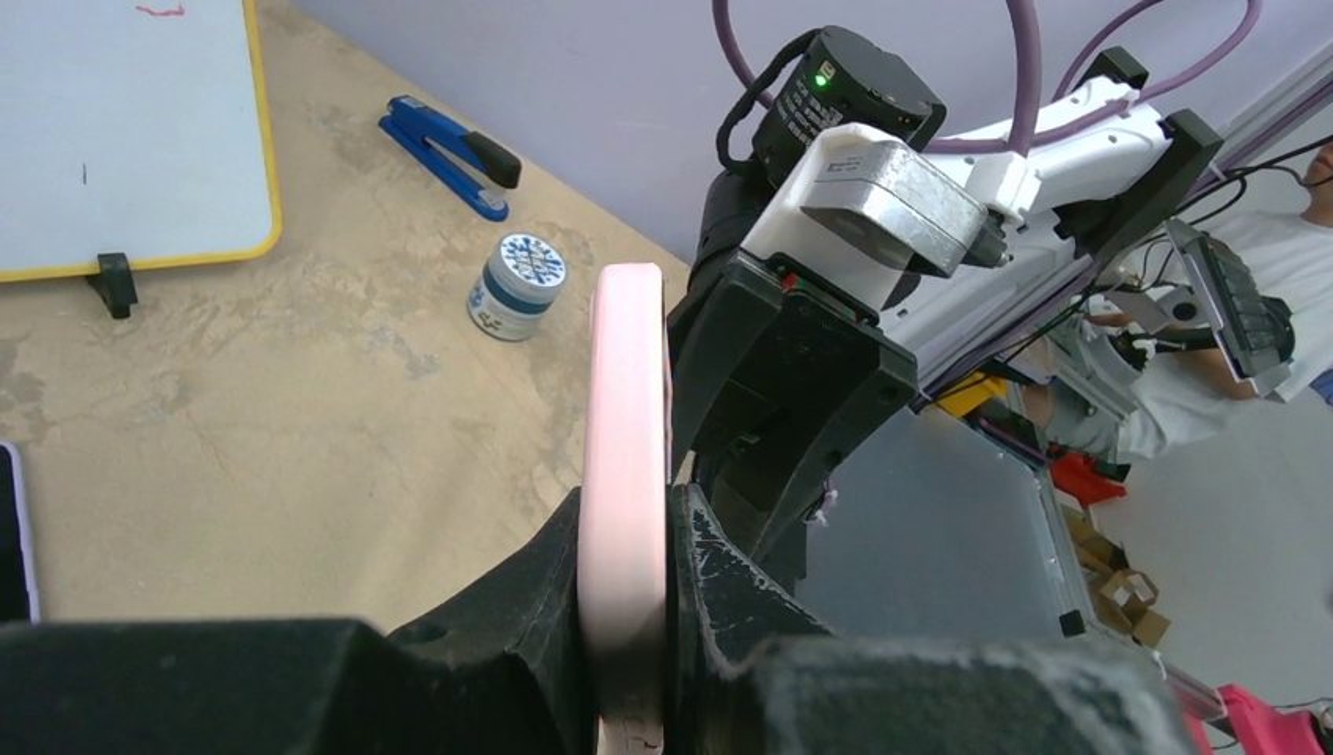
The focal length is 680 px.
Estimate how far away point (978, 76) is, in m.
0.673
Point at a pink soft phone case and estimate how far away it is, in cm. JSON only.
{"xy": [623, 510], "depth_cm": 9.3}
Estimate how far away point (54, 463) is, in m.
0.352
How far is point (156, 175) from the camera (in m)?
0.409
